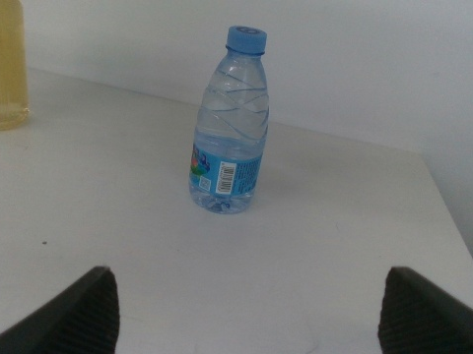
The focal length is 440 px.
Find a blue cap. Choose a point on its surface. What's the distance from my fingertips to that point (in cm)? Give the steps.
Where the fingertips would meet: pixel (250, 299), depth ≈ 11.9 cm
Blue cap: pixel (245, 37), depth ≈ 35.0 cm
Ahead = object depth − fingertip depth = 35.0 − 11.9 = 23.1 cm
Right of the fingertips ≈ 1.1 cm
Down from the fingertips ≈ -14.3 cm
Straight-line distance = √(ahead² + right² + down²) = √(23.1² + 1.1² + (-14.3)²) = 27.2 cm
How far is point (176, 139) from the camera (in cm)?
54.5
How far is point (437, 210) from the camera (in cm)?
50.0
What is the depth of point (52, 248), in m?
0.341
